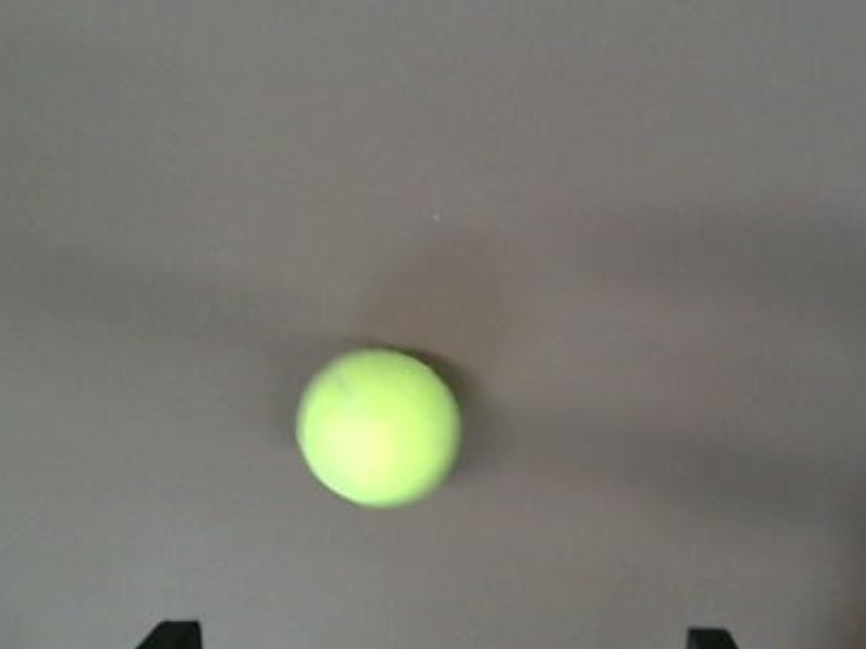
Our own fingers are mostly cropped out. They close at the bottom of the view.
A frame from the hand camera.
Q: Advance the TCP 390 millimetres along its approach direction: would it remain short of the small fuzzy yellow-green tennis ball?
A: no
Q: How far do you have to raise or lower the gripper, in its own frame, to point straight at the small fuzzy yellow-green tennis ball? Measure in mm.
A: up 11 millimetres
Q: Looking at the image, is the small fuzzy yellow-green tennis ball situated on the gripper's left or right?
A: left
